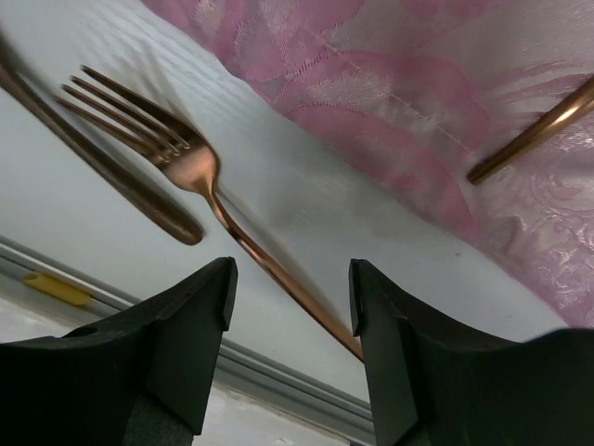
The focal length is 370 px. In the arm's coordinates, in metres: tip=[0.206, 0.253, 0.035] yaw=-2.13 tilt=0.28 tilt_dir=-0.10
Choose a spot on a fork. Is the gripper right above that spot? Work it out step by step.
Fork: at (163, 138)
Where the gripper would land: (299, 233)
Error right in the image ~ -0.052 m
Error up in the image ~ 0.045 m
Image right, in the arm's axes = (cos(yaw), sin(yaw)) = (cos(-2.13), sin(-2.13)) = (-0.531, -0.848)
Image up, in the arm's axes = (-sin(yaw), cos(yaw)) = (0.848, -0.531)
Move = error right * image right + error up * image up = -0.052 * (-0.531, -0.848) + 0.045 * (0.848, -0.531) = (0.066, 0.020) m
New position = tip + move = (0.206, 0.253) + (0.066, 0.020) = (0.272, 0.273) m
Distance to move = sqrt(0.066**2 + 0.020**2) = 0.069 m
Lined up (within 0.02 m)? 0.069 >= 0.02, so no
